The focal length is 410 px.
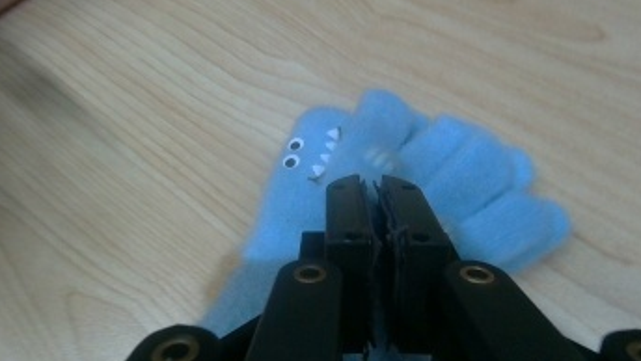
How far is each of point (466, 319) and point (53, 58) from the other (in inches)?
8.88

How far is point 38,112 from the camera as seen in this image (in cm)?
18.8

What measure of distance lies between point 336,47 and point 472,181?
10.1 cm

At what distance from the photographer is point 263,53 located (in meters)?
0.192

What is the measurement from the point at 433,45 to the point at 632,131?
0.087 m

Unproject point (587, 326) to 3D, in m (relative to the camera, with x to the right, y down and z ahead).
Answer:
(0.085, 0.046, 0.124)

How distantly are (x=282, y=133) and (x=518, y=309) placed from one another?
0.410 ft

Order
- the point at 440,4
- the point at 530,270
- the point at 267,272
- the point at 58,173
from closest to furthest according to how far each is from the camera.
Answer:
1. the point at 267,272
2. the point at 530,270
3. the point at 58,173
4. the point at 440,4

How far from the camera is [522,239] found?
110mm

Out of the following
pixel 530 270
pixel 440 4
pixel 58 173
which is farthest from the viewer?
pixel 440 4

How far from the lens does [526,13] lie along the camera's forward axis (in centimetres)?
18.9

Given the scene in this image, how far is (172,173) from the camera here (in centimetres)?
16.6

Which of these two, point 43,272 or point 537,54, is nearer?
point 43,272

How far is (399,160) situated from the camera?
0.125 m

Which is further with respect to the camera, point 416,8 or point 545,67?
point 416,8

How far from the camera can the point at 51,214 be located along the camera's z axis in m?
0.162

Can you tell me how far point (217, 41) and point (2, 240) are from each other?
0.405 ft

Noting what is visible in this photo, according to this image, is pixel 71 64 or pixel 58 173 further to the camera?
pixel 71 64

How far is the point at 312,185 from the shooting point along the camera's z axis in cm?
12.0

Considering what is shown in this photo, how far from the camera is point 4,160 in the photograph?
0.177 metres

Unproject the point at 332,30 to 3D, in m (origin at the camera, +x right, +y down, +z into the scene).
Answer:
(0.006, -0.071, 0.195)

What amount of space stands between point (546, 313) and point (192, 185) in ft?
0.443

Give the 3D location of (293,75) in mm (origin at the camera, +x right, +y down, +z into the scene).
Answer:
(-12, -47, 184)
